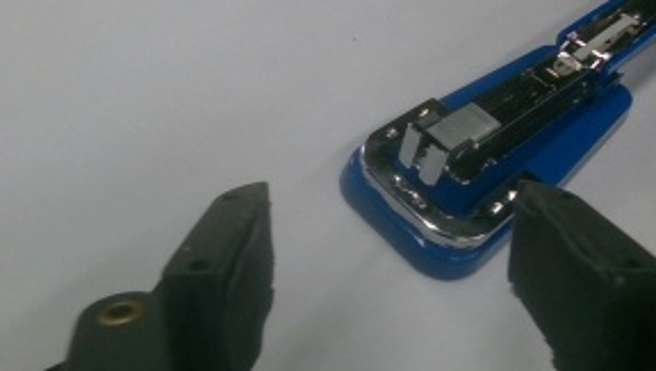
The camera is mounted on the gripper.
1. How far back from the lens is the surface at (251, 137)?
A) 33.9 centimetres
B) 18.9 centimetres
B)
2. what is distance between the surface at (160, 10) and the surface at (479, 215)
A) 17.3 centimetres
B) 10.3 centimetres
A)
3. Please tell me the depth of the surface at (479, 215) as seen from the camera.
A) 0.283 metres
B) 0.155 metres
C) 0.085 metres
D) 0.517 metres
B)
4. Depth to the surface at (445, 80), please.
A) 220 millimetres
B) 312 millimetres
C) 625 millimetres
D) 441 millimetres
A)
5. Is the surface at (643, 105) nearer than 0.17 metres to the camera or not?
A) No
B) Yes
A)
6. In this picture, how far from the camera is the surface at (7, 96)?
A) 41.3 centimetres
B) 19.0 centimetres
B)
